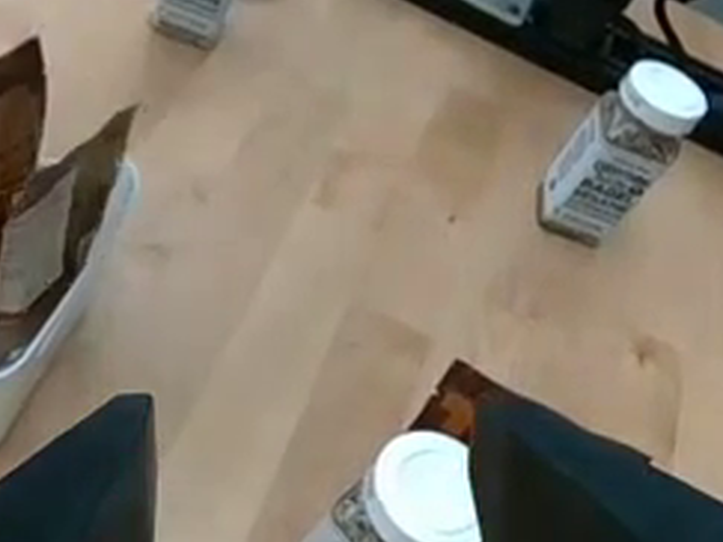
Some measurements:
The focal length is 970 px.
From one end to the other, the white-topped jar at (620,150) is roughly 111 mm.
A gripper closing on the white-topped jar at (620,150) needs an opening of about 51 mm.
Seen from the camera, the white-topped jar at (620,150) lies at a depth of 530 mm.
